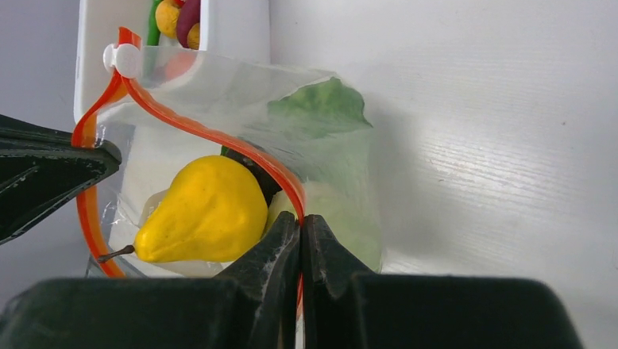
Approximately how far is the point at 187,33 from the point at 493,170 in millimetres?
506

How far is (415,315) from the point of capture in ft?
0.103

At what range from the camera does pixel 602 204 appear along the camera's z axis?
0.283m

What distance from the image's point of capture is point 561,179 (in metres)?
0.300

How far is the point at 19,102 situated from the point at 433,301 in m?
0.773

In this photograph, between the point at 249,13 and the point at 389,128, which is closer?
the point at 389,128

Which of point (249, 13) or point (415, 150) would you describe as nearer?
point (415, 150)

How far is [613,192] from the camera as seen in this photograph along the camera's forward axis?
280mm

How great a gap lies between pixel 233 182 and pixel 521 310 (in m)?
0.192

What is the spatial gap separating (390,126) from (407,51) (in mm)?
88

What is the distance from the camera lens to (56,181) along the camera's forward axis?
0.190 metres

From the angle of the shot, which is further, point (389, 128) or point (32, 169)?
point (389, 128)

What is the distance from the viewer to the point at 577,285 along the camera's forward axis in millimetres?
285

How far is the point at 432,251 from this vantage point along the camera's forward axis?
354 millimetres

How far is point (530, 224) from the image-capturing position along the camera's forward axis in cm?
30.9

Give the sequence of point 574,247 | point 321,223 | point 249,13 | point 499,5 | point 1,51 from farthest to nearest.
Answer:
point 1,51 > point 249,13 > point 499,5 > point 574,247 > point 321,223

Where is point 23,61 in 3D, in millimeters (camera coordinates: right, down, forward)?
(-490, -194, 580)

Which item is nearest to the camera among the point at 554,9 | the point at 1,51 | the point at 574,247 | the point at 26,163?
the point at 26,163

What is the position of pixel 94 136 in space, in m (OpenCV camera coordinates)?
(-0.122, -0.022, 0.193)

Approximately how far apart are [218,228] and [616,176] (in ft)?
1.040

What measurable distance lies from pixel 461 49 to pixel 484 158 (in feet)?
0.388

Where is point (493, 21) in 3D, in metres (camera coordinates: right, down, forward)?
(0.187, -0.155, 0.345)

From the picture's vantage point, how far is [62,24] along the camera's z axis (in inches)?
24.02
